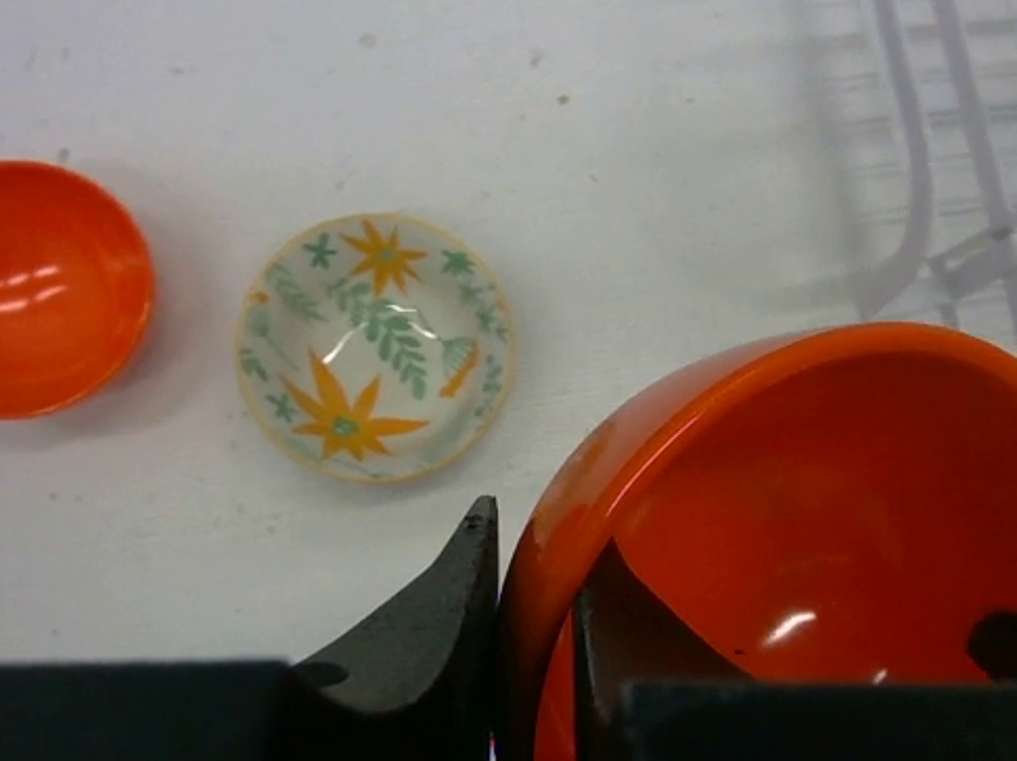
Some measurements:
**Distance between the white floral bowl located at (x=373, y=335) and the glossy orange round bowl located at (x=26, y=268) please
No need to be exact.**
roughly 16 centimetres

**The white floral bowl located at (x=373, y=335): how wide? No need to be exact.**
roughly 12 centimetres

**Depth reading at the glossy orange round bowl located at (x=26, y=268)? No need to be exact.**
roughly 37 centimetres

**Checking: how far is the white floral bowl located at (x=373, y=335) from my camera right now? No need to be exact.**
roughly 41 centimetres

